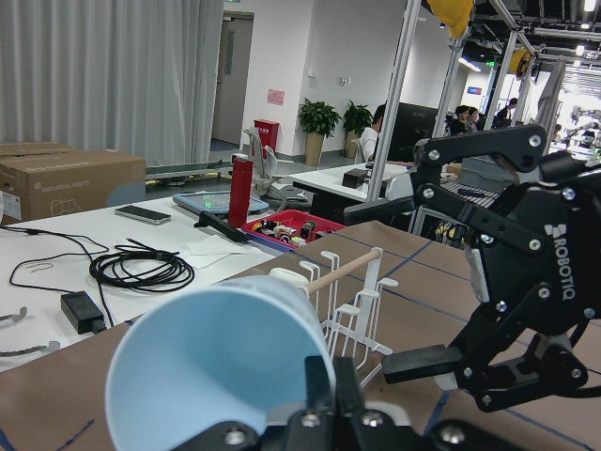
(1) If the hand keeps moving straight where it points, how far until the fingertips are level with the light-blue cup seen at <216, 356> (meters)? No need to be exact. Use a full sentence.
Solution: The approach-axis offset between the TCP and the light-blue cup seen at <216, 356> is 0.04 meters.
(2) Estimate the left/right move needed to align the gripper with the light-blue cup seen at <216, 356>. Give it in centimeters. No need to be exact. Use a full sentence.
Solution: The left/right gap between the gripper fingers and the light-blue cup seen at <216, 356> measures 5 centimeters to the left.
